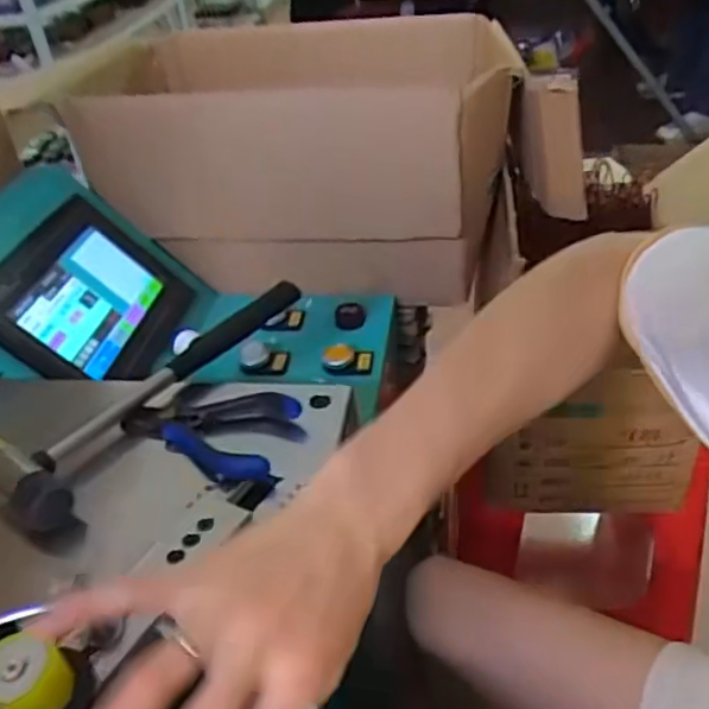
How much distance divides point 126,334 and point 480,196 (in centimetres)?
38.1

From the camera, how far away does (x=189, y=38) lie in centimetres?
85.2

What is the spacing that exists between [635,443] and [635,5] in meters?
1.581

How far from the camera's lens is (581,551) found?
139.5 cm

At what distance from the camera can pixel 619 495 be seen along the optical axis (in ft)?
2.494

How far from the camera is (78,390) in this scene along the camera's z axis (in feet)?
1.757

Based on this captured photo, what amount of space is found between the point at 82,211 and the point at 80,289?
0.289 feet

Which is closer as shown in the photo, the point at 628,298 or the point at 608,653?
the point at 628,298

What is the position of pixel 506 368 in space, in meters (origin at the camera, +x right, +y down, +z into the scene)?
(0.080, 0.007, 0.372)

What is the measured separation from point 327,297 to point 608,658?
0.423 metres

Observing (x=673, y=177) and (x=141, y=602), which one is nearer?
(x=141, y=602)

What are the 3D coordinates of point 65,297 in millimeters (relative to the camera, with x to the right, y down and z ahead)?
(-248, -49, 626)

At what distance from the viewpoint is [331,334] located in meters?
0.687

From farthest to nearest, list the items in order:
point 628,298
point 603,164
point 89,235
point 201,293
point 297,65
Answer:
point 603,164 → point 297,65 → point 201,293 → point 89,235 → point 628,298

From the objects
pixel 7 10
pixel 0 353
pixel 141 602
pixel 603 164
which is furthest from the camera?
pixel 7 10

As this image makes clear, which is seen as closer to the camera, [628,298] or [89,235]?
[628,298]

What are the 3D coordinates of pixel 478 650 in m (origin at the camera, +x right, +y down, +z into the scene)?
(0.106, 0.255, 0.610)

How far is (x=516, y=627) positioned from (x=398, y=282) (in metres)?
0.349

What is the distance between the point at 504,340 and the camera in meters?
0.377

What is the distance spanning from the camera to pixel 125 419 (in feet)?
1.583

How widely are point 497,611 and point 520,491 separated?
0.179 m

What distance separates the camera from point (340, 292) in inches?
29.80

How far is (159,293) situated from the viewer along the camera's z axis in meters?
0.719
